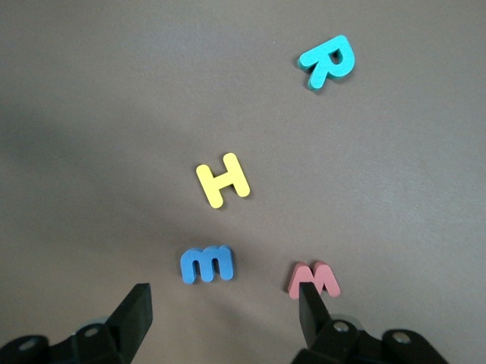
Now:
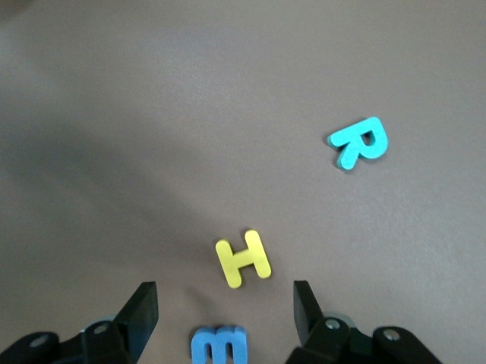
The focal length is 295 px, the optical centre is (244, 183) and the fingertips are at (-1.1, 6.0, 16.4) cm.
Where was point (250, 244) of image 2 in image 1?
[228, 167]
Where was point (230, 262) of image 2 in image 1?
[211, 184]
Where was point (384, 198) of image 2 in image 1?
[354, 116]
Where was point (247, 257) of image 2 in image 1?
[226, 179]
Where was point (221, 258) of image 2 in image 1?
[202, 181]
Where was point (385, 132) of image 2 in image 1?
[352, 49]
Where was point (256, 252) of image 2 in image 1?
[235, 173]
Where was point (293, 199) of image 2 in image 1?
[267, 122]
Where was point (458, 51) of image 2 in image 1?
out of view
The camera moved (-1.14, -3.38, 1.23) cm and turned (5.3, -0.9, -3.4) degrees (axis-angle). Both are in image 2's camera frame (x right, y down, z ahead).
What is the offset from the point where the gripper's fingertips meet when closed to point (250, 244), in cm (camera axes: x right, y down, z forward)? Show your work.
Same point in image 1: (228, 167)
Lens distortion: small
Corrected for the turn = (228, 167) rotated by (-5.3, 0.9, 3.4) degrees = (233, 194)
Parallax in y = 194 - 244 = -50 px
Pixels from centre = 194 - 183 = 11 px
Depth = (focal length * move down - pixels from centre * move ahead) / parallax = (295 * (-3.38) - 11 * 1.23) / (-50) = (-997.1 - 13.53) / (-50) = -1010.63 / (-50) = 20.2 cm
Right of the camera = (x - centre x) * depth / focal length = (250 - 244) * 20.2 / 295 = 0.4 cm
Down from the camera = (y - centre y) * depth / focal length = (244 - 183) * 20.2 / 295 = 4.2 cm
Offset = (right, down, depth) - fingertips = (0.4, 4.2, 20.2) - (-1.1, 6.0, 16.4) = (1.5, -1.8, 3.8) cm
Is that point where the fingertips would close? no
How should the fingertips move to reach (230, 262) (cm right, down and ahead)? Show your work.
Same point in image 1: (211, 184)
Lens distortion: small
Corrected for the turn = (211, 184) rotated by (-5.3, 0.9, 3.4) degrees = (215, 210)
Parallax in y = 210 - 262 = -52 px
Pixels from centre = 210 - 183 = 27 px
Depth = (focal length * move down - pixels from centre * move ahead) / parallax = (295 * (-3.38) - 27 * 1.23) / (-52) = (-997.1 - 33.21) / (-52) = -1030.31 / (-52) = 19.8 cm
Right of the camera = (x - centre x) * depth / focal length = (230 - 244) * 19.8 / 295 = -0.9 cm
Down from the camera = (y - centre y) * depth / focal length = (262 - 183) * 19.8 / 295 = 5.3 cm
Offset = (right, down, depth) - fingertips = (-0.9, 5.3, 19.8) - (-1.1, 6.0, 16.4) = (0.2, -0.7, 3.4) cm
Is that point where the fingertips would close? no
